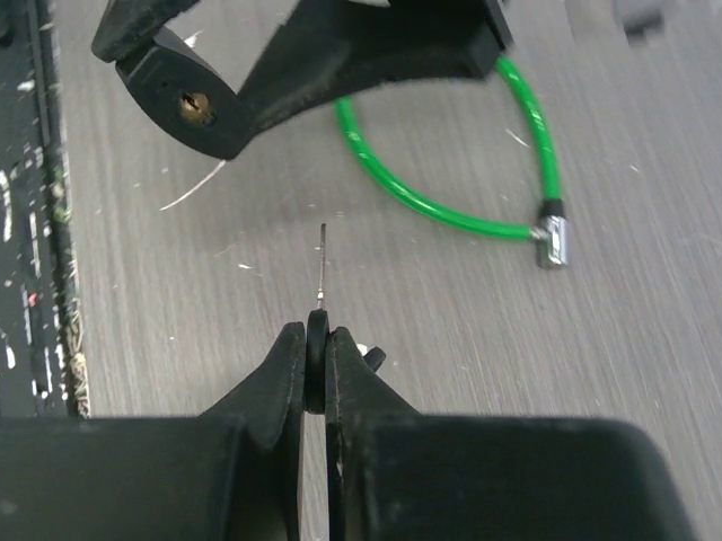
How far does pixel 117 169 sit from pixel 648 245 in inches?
17.96

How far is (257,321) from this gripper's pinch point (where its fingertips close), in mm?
207

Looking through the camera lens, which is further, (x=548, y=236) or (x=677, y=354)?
(x=677, y=354)

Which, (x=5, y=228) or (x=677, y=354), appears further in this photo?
(x=677, y=354)

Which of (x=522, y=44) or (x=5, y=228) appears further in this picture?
(x=522, y=44)

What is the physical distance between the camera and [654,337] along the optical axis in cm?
43.9

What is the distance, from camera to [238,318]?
34.3cm

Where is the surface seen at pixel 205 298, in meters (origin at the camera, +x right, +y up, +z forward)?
(-0.111, -0.020, 0.340)

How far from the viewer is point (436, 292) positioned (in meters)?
0.390

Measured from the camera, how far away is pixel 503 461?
33mm

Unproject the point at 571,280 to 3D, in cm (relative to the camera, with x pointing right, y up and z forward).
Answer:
(17.8, -0.8, 42.9)

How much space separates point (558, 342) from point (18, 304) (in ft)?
1.324

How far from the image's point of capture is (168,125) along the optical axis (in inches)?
7.16

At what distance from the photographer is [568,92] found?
0.479m

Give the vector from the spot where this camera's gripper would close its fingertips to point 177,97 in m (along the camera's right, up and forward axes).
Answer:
(-0.054, 0.084, 0.028)

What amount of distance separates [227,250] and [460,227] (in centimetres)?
18.5

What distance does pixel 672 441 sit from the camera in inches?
16.49

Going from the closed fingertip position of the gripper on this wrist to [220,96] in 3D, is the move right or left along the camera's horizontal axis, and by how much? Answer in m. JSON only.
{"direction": "left", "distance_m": 0.041}

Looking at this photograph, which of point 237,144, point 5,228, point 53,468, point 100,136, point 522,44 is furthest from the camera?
point 522,44

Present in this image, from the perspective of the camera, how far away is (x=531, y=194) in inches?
17.28

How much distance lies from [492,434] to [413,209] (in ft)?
1.228

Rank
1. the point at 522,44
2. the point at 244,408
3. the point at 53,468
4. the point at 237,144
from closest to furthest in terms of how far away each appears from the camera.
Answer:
the point at 53,468
the point at 244,408
the point at 237,144
the point at 522,44

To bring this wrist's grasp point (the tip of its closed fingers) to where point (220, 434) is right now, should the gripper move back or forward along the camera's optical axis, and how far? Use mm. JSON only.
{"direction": "back", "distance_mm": 115}

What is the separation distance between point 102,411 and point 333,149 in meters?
0.257

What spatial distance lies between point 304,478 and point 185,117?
157mm

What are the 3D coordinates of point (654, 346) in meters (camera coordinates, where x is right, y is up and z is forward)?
(0.252, -0.066, 0.437)

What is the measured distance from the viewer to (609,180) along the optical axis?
467 mm
